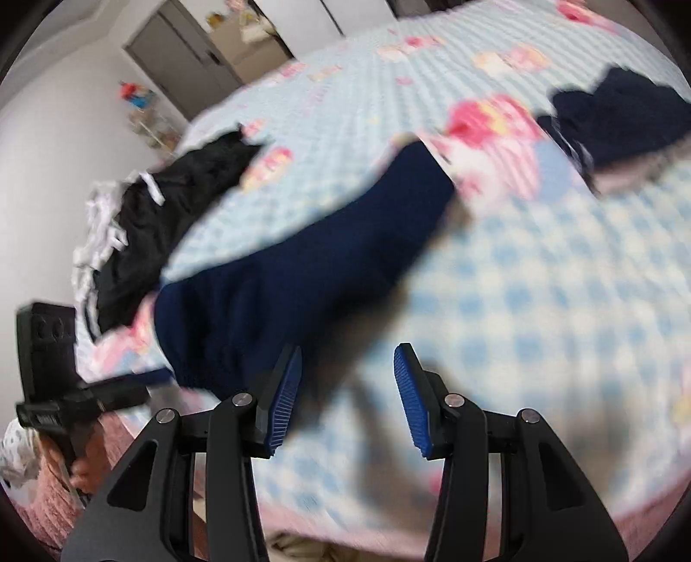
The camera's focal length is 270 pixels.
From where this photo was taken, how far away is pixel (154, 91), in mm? 1737 mm, roughly.
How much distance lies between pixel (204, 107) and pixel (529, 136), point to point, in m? Estimated: 3.095 m.
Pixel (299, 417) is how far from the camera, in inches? It's 6.3 in away.
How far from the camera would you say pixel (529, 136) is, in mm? It's about 177 mm away.
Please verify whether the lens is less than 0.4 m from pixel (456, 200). yes
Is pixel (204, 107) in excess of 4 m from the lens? no
